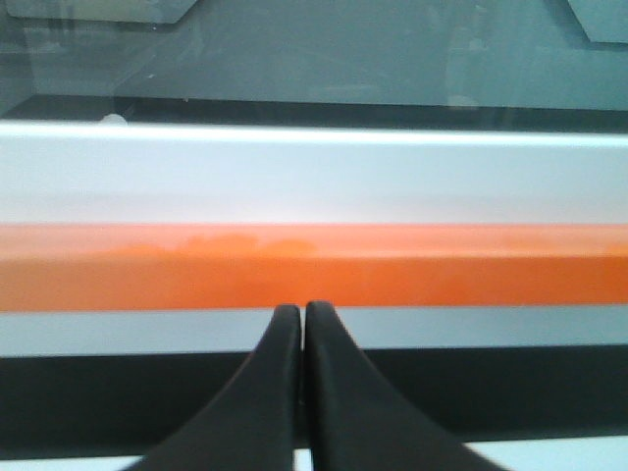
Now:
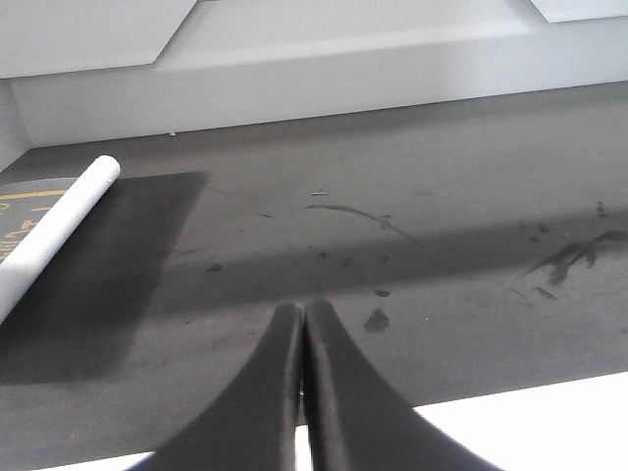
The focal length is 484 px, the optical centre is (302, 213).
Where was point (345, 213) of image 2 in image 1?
hidden
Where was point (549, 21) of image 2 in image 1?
[590, 37]
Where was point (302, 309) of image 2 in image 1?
on the gripper
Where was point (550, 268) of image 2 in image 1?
hidden
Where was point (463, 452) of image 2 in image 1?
on the gripper
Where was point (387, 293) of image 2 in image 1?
hidden
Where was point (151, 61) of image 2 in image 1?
[173, 19]
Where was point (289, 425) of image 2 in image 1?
on the gripper
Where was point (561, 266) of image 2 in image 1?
hidden
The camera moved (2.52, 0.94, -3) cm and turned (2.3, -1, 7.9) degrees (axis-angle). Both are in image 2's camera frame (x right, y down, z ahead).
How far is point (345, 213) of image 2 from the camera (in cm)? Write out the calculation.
In image 1: hidden, so can't triangulate
Depth by eye ≈ 54.8 cm
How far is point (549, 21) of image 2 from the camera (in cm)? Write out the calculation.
In image 1: (590, 37)
Lens distortion: small
Corrected for the turn = (590, 37) rotated by (-2.3, 1, -7.9) degrees = (571, 19)
Shift in x = 571 - 549 = 22 px
Pixels from centre = 571 - 302 = 269 px
Depth = (focal length * move right - pixels from centre * move ahead) / shift = (484 * 2.52 - 269 * (-3)) / 22 = (1219.68 - (-807)) / 22 = 2026.68 / 22 = 92.1 cm
